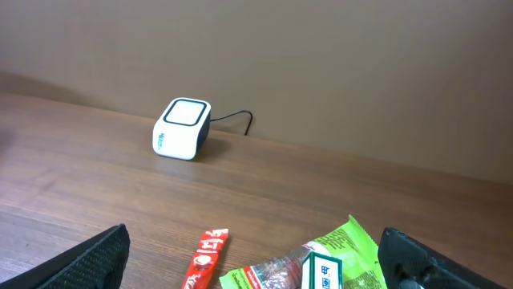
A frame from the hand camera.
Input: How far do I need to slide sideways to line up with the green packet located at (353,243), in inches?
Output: 4.4 to the right
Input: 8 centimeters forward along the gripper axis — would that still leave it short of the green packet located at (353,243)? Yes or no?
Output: yes
